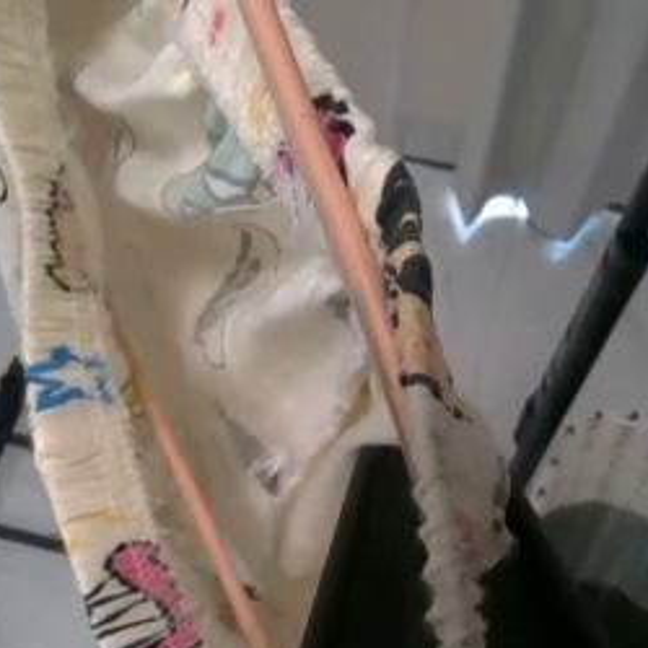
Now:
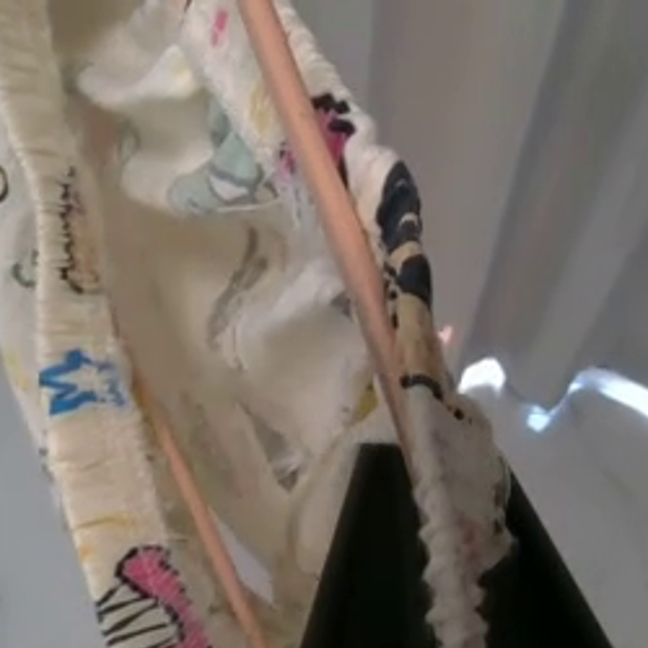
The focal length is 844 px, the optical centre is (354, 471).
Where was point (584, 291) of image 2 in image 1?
[600, 110]
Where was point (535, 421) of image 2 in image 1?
[554, 253]
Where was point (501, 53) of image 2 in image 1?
out of view
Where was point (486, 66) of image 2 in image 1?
out of view
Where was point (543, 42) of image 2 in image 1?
out of view
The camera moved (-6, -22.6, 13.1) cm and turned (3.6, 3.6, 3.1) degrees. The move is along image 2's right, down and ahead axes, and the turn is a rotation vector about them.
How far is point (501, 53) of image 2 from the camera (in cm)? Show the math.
In image 1: out of view, so can't triangulate
Depth by eye ~ 89.2 cm
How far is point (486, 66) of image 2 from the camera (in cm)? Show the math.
In image 1: out of view, so can't triangulate
Depth by eye ~ 90.9 cm
